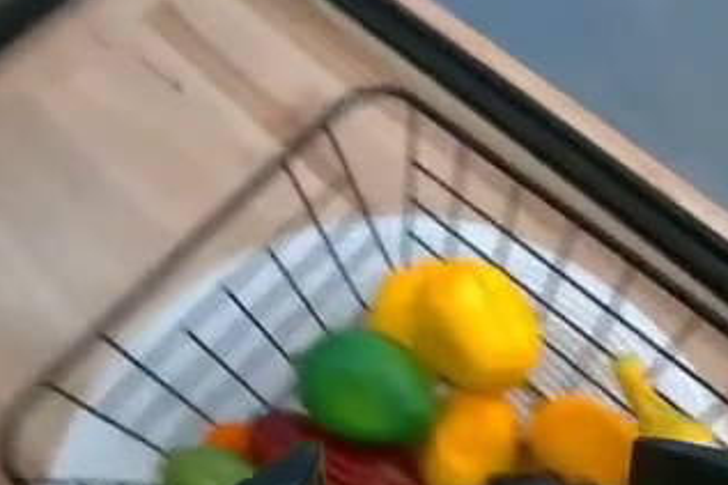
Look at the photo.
How wide does the lemon measure? 59 millimeters
